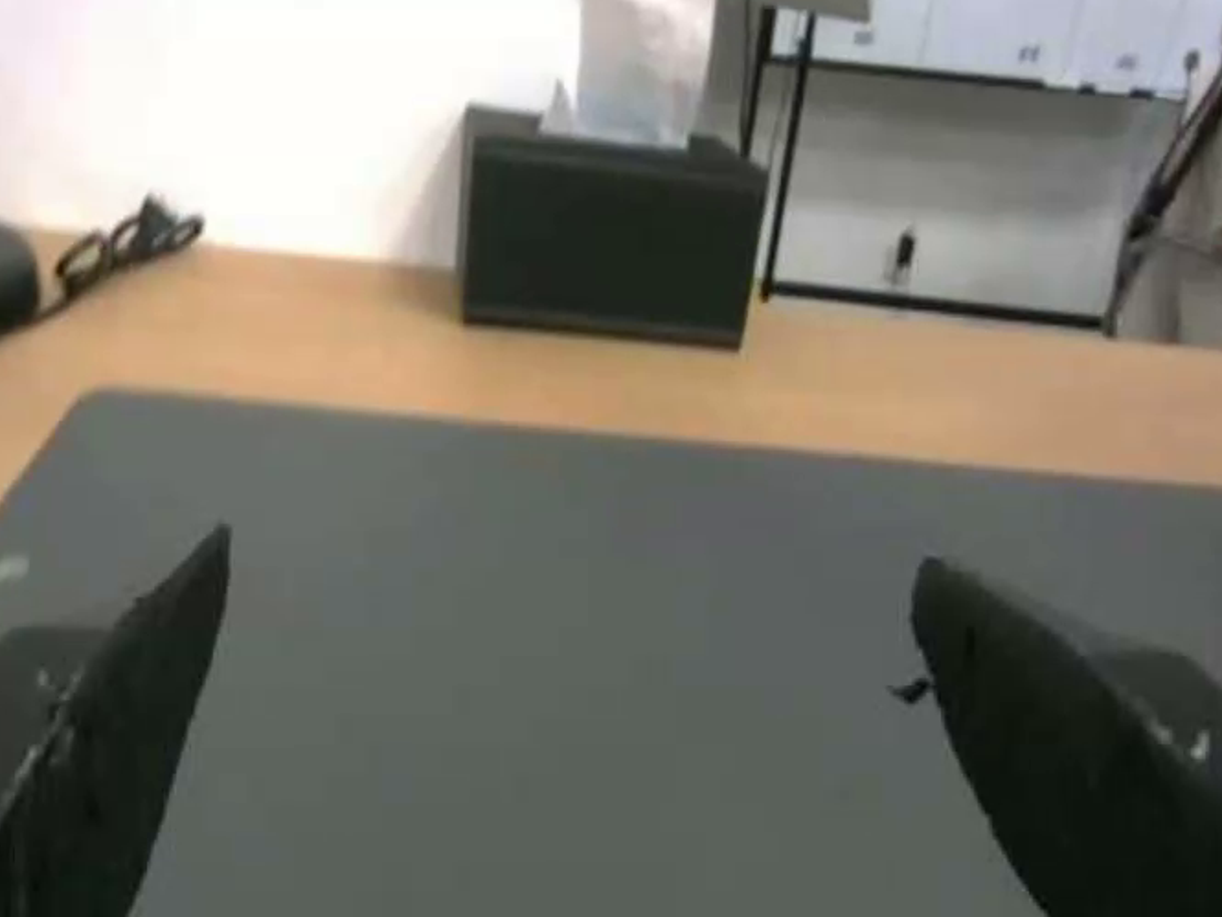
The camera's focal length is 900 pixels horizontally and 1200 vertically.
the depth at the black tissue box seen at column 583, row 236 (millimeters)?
617 mm

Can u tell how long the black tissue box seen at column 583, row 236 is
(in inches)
8.2 in

